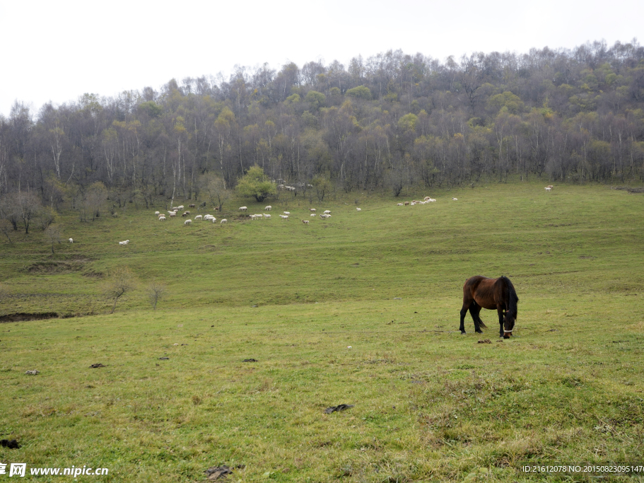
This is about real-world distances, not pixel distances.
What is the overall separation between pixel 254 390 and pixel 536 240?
51.8m

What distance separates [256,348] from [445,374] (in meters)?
9.18

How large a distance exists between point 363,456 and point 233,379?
655 cm

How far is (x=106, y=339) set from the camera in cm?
2146

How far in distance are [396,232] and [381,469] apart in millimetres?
56308

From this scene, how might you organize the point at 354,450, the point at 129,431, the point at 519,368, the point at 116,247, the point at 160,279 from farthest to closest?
the point at 116,247
the point at 160,279
the point at 519,368
the point at 129,431
the point at 354,450

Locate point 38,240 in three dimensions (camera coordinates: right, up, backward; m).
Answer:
(-48.35, 0.21, -62.84)

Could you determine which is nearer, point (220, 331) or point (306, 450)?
point (306, 450)

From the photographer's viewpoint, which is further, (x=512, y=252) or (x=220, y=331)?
(x=512, y=252)

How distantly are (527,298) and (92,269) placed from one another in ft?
176

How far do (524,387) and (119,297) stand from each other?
42292 millimetres

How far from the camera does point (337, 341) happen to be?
1766 cm

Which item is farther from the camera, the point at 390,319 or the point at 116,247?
the point at 116,247

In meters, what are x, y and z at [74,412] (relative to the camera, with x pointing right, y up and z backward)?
(-6.11, -4.23, -9.11)

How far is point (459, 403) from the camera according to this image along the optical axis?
814cm

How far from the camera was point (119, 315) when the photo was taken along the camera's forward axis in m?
32.8

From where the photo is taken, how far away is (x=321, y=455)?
21.7 feet

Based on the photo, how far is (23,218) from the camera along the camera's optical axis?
66.2 m

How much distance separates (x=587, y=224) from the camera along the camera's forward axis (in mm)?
56833

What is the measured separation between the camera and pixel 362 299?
3613cm

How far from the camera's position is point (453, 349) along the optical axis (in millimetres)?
14458

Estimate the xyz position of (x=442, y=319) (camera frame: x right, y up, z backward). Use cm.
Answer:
(761, -490, -2324)

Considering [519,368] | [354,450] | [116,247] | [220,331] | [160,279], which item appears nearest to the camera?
[354,450]
